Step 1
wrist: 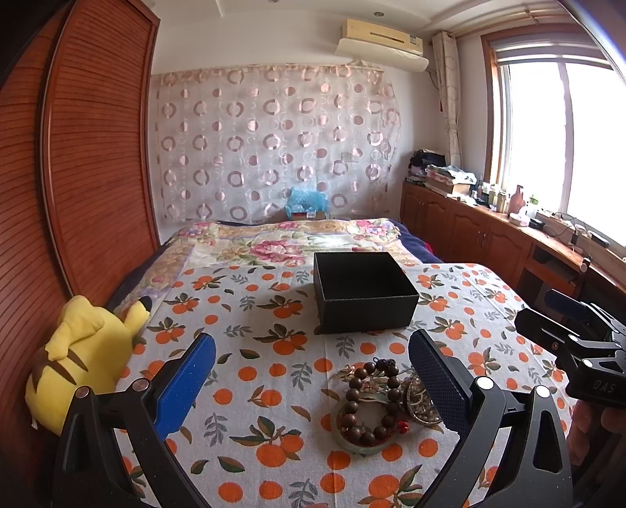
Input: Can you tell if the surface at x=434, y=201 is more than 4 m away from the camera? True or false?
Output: false
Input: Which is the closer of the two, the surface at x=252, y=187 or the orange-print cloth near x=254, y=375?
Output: orange-print cloth near x=254, y=375
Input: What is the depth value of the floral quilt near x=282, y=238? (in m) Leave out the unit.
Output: 1.36
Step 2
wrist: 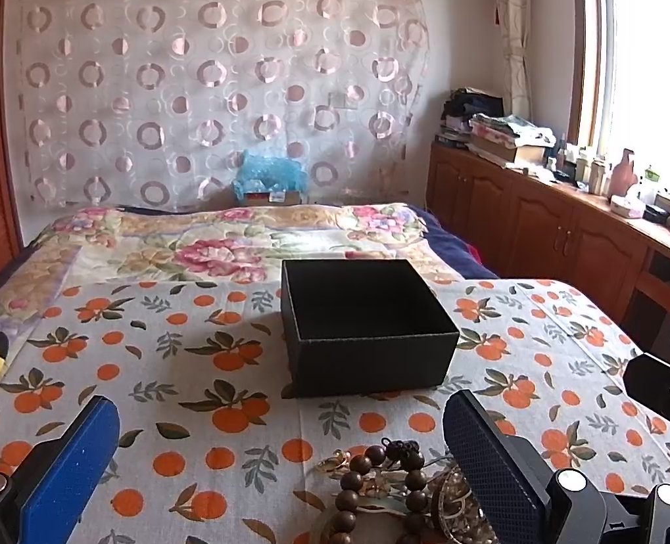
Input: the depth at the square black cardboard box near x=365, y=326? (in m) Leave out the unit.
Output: 0.39
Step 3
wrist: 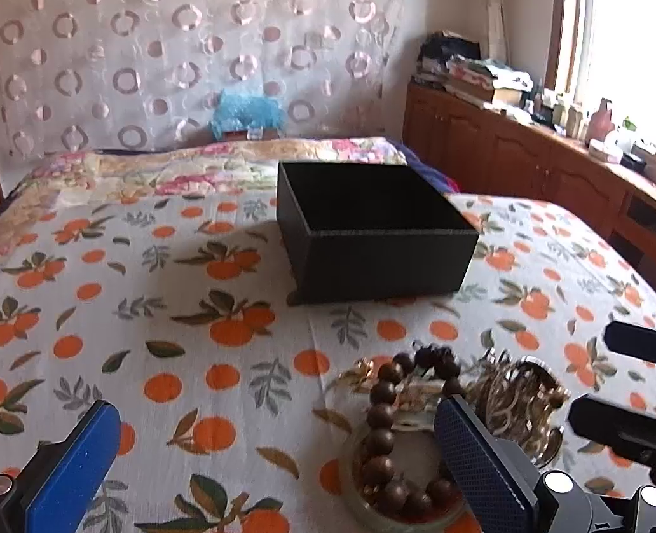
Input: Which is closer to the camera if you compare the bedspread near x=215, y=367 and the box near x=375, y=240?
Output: bedspread
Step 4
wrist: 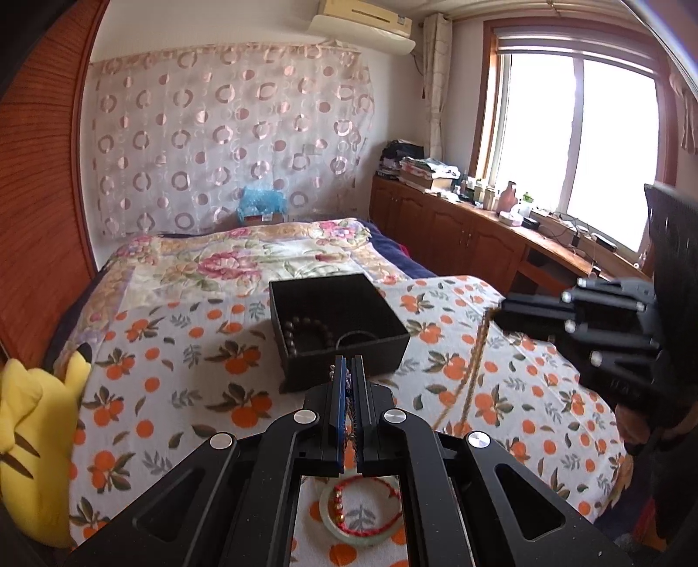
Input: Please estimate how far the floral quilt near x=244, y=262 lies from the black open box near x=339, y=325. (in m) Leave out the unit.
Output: 0.88
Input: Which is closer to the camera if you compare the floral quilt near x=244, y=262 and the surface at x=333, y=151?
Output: floral quilt near x=244, y=262
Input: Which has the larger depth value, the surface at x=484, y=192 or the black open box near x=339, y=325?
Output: surface at x=484, y=192
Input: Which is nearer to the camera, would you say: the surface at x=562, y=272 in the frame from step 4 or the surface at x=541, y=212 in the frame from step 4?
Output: surface at x=562, y=272 in the frame from step 4
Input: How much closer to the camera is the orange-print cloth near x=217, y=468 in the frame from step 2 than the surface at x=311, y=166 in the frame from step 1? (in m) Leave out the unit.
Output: 1.84
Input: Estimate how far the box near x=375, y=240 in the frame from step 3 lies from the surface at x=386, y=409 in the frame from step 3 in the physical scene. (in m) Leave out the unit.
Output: 0.11
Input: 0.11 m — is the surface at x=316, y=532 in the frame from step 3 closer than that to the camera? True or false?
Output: false
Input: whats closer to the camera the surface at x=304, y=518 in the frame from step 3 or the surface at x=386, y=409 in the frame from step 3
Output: surface at x=304, y=518 in the frame from step 3
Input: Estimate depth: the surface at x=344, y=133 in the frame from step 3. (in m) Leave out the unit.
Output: 2.23
